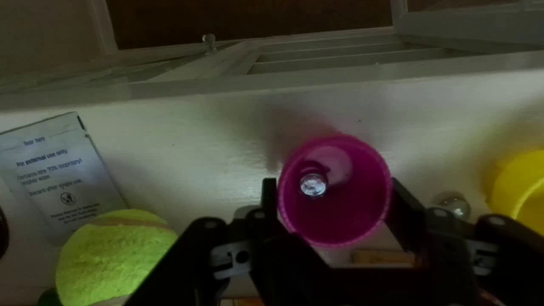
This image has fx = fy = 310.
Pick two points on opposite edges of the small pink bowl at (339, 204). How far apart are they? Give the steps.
Real span ≈ 5.4 cm
Opposite edges: (287, 161), (382, 221)
Span in the image = sqrt((382 - 287)^2 + (221 - 161)^2) = 112 px
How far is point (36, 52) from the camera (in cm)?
84.1
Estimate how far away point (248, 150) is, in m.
0.178
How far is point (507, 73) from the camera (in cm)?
15.8
